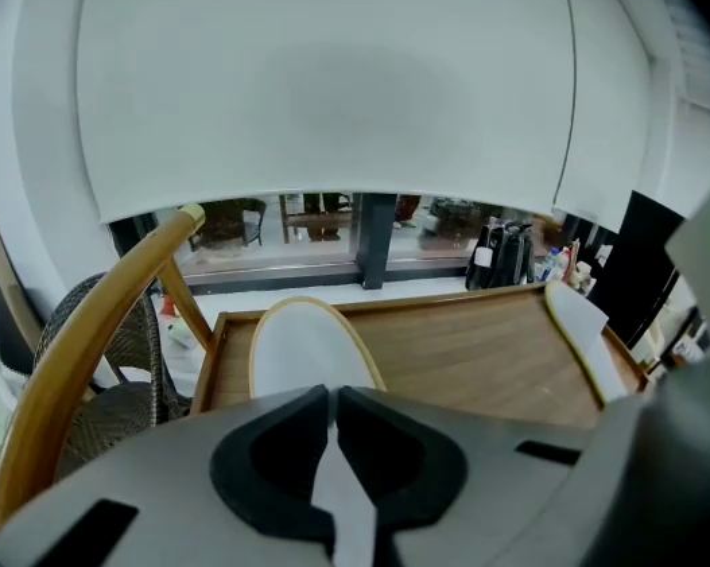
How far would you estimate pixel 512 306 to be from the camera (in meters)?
0.303

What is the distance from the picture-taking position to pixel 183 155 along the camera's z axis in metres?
0.346

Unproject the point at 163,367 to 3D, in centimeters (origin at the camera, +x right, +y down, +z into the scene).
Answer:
(-29.4, 13.2, 22.2)

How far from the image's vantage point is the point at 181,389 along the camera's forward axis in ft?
1.293

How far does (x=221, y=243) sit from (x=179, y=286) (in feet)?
3.029

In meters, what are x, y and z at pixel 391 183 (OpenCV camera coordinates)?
(0.104, -0.274, 0.532)

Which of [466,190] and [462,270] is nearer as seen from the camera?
[466,190]

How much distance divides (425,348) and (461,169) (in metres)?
0.585

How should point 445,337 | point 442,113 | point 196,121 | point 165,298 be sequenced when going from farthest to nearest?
point 165,298 > point 442,113 > point 196,121 > point 445,337

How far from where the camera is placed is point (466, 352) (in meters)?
0.229

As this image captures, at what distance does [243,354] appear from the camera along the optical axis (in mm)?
194

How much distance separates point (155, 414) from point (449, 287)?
0.980m

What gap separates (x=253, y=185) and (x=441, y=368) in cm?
53.7

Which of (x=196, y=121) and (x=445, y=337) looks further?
(x=196, y=121)

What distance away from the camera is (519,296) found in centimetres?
32.4

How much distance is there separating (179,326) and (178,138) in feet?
1.799

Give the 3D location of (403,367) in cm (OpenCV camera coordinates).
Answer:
(5.3, 8.9, 20.8)

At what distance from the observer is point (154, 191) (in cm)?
36.1

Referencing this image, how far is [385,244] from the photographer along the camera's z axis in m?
0.692

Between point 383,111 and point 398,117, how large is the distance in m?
0.043

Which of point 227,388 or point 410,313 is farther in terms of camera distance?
point 410,313

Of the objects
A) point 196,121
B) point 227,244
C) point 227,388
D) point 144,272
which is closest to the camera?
point 144,272

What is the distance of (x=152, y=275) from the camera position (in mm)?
109
